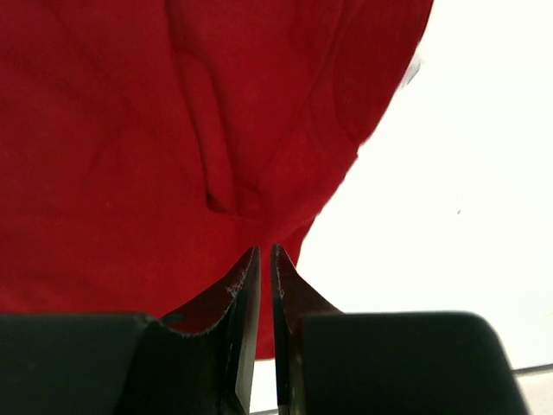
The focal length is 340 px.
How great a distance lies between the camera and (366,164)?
0.896 ft

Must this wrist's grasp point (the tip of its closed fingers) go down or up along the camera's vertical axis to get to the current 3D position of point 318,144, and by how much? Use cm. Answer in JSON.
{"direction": "up", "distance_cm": 6.7}

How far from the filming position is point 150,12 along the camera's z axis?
20.1cm

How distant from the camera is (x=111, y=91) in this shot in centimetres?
21.5

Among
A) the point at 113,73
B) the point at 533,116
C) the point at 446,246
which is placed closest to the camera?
the point at 113,73

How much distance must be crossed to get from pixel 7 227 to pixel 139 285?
0.100 m

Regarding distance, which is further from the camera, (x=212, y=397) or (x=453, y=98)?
(x=453, y=98)

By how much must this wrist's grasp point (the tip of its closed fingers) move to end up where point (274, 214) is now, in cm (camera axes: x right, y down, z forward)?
(0.2, -1.6, 11.3)

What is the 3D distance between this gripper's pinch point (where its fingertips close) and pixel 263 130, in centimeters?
11.9

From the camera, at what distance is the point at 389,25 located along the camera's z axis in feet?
0.737

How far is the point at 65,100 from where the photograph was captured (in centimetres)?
21.4

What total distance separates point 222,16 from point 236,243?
161 millimetres

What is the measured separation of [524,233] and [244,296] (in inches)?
13.57

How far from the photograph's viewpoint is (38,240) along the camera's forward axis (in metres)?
0.247

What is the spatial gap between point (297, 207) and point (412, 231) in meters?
0.120

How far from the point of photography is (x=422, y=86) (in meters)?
0.254

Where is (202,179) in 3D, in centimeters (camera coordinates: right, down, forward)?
(-5.5, -2.2, 24.7)

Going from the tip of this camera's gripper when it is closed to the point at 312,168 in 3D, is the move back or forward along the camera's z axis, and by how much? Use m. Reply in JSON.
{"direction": "forward", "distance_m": 0.105}

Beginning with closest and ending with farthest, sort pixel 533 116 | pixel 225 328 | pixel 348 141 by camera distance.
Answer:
pixel 225 328 < pixel 348 141 < pixel 533 116

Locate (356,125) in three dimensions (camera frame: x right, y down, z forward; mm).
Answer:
(57, -61, 247)

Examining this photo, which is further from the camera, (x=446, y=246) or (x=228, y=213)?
(x=446, y=246)

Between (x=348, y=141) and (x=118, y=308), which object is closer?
(x=348, y=141)

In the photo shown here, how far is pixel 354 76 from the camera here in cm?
23.7

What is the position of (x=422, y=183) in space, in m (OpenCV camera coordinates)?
(0.122, -0.022, 0.290)

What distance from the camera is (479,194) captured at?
30.5 centimetres

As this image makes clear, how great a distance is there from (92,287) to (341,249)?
209 mm

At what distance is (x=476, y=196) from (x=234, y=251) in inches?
8.69
